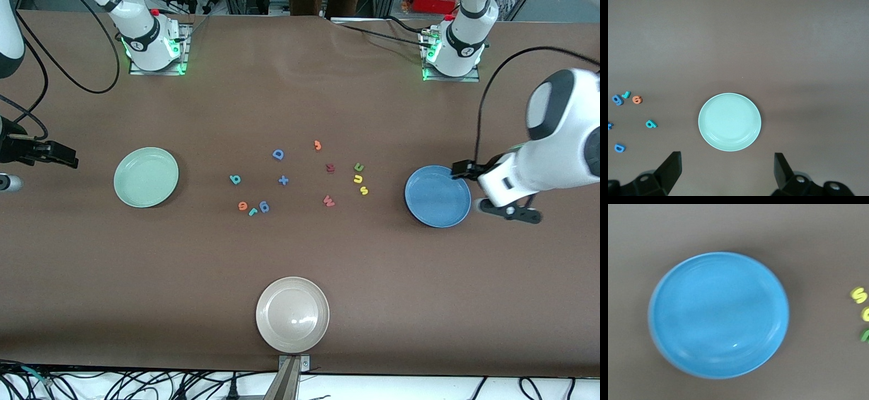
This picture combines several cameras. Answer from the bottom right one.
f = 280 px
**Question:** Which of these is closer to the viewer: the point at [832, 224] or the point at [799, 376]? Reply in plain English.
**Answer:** Between the point at [832, 224] and the point at [799, 376], the one more in the foreground is the point at [832, 224].

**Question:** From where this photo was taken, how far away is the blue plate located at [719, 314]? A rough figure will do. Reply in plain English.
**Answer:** The blue plate located at [719, 314] sits 413 mm from the camera.

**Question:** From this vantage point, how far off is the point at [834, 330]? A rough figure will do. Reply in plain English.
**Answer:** Judging by eye, the point at [834, 330] is 444 mm from the camera.

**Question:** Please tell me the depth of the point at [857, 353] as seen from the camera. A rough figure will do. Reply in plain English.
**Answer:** The camera is separated from the point at [857, 353] by 463 mm.

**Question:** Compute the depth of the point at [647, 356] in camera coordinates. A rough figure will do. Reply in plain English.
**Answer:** The range from the camera to the point at [647, 356] is 434 mm.

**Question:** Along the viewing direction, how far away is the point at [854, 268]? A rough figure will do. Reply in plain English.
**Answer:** The camera is separated from the point at [854, 268] by 410 mm.

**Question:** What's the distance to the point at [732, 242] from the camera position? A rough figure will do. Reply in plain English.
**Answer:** From the viewpoint of this photo, the point at [732, 242] is 385 mm away.

